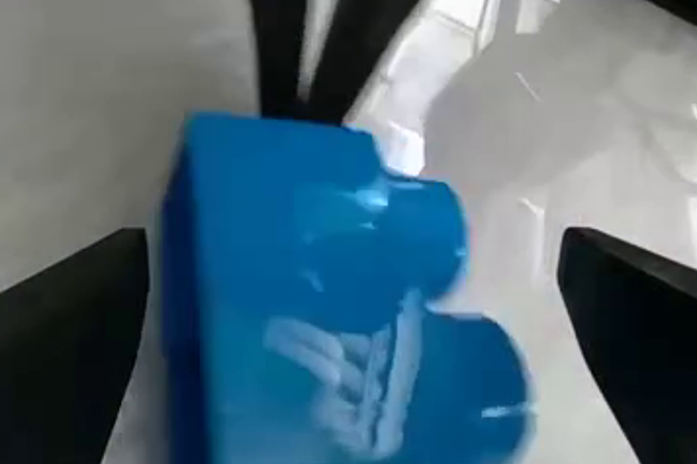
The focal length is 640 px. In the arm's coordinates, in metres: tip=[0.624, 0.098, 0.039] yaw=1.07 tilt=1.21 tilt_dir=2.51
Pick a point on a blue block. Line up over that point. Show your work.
Blue block: at (300, 365)
Spot straight below the gripper: (342, 284)
Gap right in the image ≈ -0.007 m
Gap up in the image ≈ -0.015 m
Image right, in the arm's axes = (cos(yaw), sin(yaw)) = (cos(1.07), sin(1.07)) = (0.480, 0.877)
Image up, in the arm's axes = (-sin(yaw), cos(yaw)) = (-0.877, 0.480)
Move = gap right * image right + gap up * image up = -0.007 * (0.480, 0.877) + (-0.015) * (-0.877, 0.480) = (0.010, -0.013) m
Target = tip + move = (0.624, 0.098) + (0.010, -0.013) = (0.634, 0.085) m
Length of the move = sqrt(0.010^2 + (-0.013)^2) = 0.016 m
Lined up before the move (within 0.02 m)? 0.016 < 0.02, so yes
